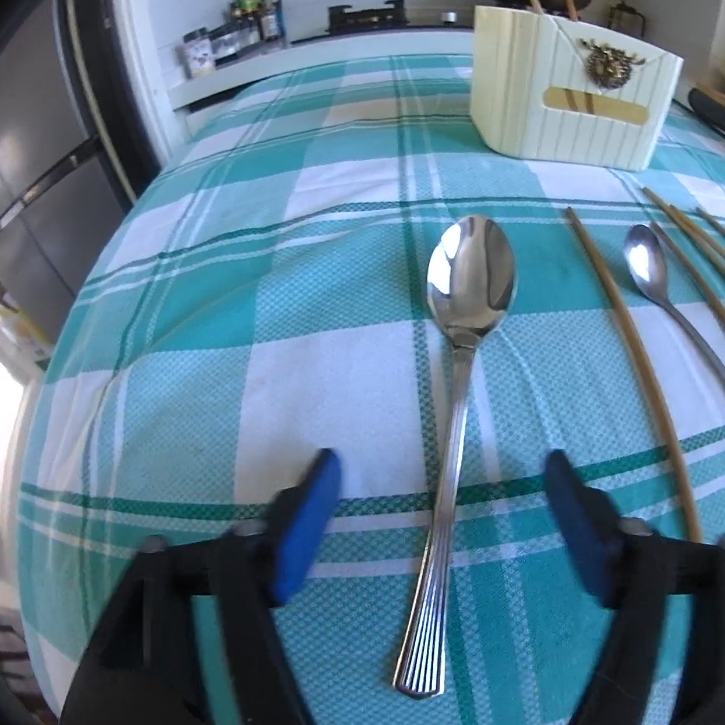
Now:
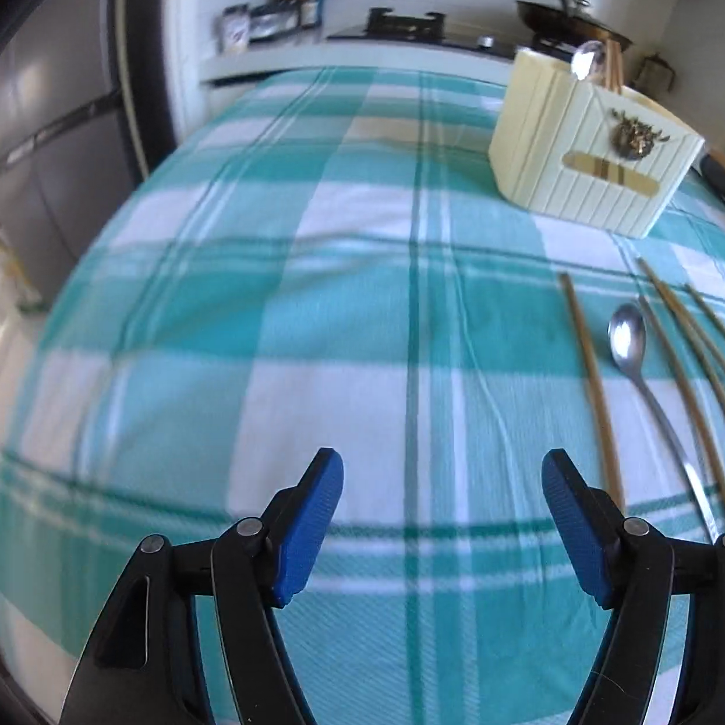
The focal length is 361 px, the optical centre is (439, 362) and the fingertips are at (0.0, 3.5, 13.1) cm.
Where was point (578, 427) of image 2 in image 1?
[610, 360]
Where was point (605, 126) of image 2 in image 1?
[578, 57]
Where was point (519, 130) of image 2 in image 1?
[492, 79]
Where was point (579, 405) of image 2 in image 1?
[608, 336]
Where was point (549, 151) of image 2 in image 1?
[527, 92]
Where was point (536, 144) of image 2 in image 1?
[512, 88]
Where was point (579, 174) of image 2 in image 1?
[564, 112]
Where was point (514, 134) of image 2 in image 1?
[489, 84]
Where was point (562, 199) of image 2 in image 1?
[552, 140]
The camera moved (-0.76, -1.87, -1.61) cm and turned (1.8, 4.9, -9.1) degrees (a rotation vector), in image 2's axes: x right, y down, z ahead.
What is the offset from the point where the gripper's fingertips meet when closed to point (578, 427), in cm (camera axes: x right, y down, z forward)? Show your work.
Same point in image 1: (610, 360)
Lens distortion: too large to triangulate
Depth: about 17.6 cm
Right of the camera: about 7.2 cm
Down from the camera: about 3.4 cm
Offset = (right, down, depth) - fingertips = (7.2, 3.4, 17.6) - (0.0, 3.5, 13.1) = (7.2, -0.1, 4.5) cm
Would closing now pinch that exact spot? no
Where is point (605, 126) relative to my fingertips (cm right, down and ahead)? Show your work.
Same point in image 1: (578, 57)
Lens distortion: too large to triangulate
Depth: about 20.4 cm
Right of the camera: about 12.3 cm
Down from the camera: about -17.5 cm
Offset = (right, down, depth) - fingertips = (12.3, -17.5, 20.4) - (0.0, 3.5, 13.1) = (12.3, -21.0, 7.3) cm
Would closing now pinch that exact spot? no
